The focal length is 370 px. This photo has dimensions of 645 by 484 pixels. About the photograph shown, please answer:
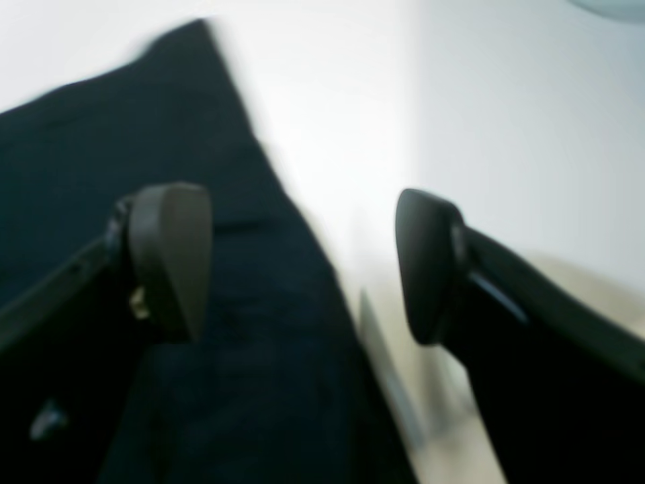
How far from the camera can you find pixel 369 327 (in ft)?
0.49

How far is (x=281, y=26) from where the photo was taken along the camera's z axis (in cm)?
19.2

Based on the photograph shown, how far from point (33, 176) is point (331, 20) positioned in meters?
0.18

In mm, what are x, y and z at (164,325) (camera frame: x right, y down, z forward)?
(-35, 19, 80)

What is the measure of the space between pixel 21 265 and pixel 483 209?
22.3 cm

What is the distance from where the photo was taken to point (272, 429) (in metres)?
0.14

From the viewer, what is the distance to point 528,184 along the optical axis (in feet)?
0.52

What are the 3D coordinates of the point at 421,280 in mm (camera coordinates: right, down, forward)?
(23, 9, 89)

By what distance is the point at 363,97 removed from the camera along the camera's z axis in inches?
6.93

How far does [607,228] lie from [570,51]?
8.3cm

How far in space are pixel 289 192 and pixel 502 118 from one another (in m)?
0.10

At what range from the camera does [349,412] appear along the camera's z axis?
0.473ft

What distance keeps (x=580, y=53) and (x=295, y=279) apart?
162 millimetres

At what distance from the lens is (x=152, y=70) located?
0.644 ft

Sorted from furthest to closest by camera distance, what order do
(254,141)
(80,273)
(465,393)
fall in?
(254,141)
(465,393)
(80,273)

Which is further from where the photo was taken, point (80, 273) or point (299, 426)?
point (299, 426)

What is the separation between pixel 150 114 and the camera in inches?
7.55

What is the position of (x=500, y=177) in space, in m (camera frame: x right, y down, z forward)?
(0.075, -0.027, 0.159)

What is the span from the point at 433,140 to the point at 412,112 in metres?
0.02

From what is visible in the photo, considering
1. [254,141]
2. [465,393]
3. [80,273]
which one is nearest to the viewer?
[80,273]

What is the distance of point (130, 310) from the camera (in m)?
0.08
